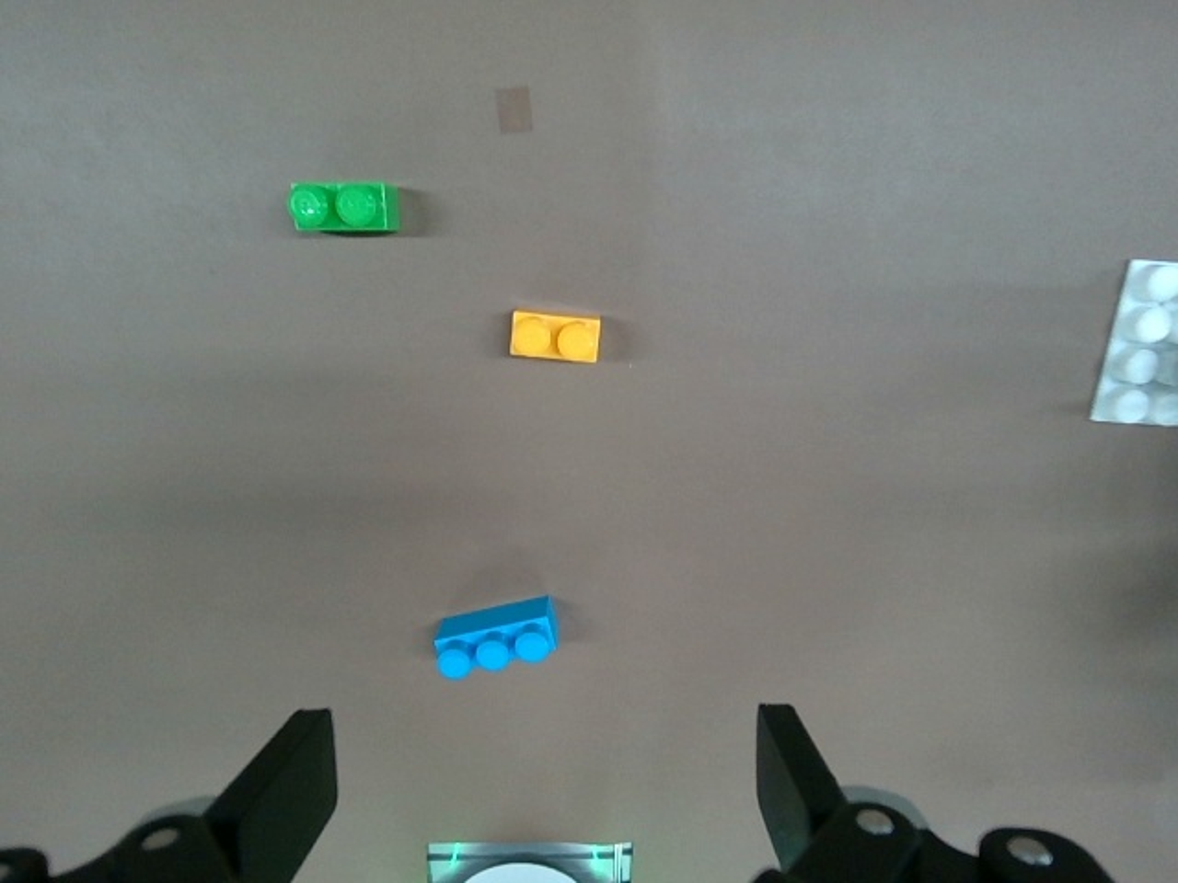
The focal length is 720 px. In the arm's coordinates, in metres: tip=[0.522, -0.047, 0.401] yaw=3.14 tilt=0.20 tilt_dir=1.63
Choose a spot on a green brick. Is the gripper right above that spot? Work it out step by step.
Green brick: at (324, 206)
Spot straight below the gripper: (573, 381)
Error right in the image: about -0.159 m
Error up in the image: about 0.132 m
Image right, in the arm's axes = (cos(yaw), sin(yaw)) = (cos(3.14), sin(3.14)) = (-1.000, 0.002)
Image up, in the arm's axes = (-sin(yaw), cos(yaw)) = (-0.002, -1.000)
Move = error right * image right + error up * image up = -0.159 * (-1.000, 0.002) + 0.132 * (-0.002, -1.000) = (0.159, -0.132) m
New position = tip + move = (0.522, -0.047) + (0.159, -0.132) = (0.681, -0.179) m
Length of the move = sqrt(0.159^2 + (-0.132)^2) = 0.207 m
Lined up (within 0.02 m)? 0.207 >= 0.02, so no
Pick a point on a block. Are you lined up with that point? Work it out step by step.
Block: at (521, 630)
Spot straight below the gripper: (573, 381)
Error right in the image: about -0.047 m
Error up in the image: about -0.192 m
Image right, in the arm's axes = (cos(yaw), sin(yaw)) = (cos(3.14), sin(3.14)) = (-1.000, 0.002)
Image up, in the arm's axes = (-sin(yaw), cos(yaw)) = (-0.002, -1.000)
Move = error right * image right + error up * image up = -0.047 * (-1.000, 0.002) + (-0.192) * (-0.002, -1.000) = (0.047, 0.192) m
New position = tip + move = (0.522, -0.047) + (0.047, 0.192) = (0.569, 0.145) m
Length of the move = sqrt(0.047^2 + 0.192^2) = 0.198 m
Lined up (within 0.02 m)? 0.198 >= 0.02, so no
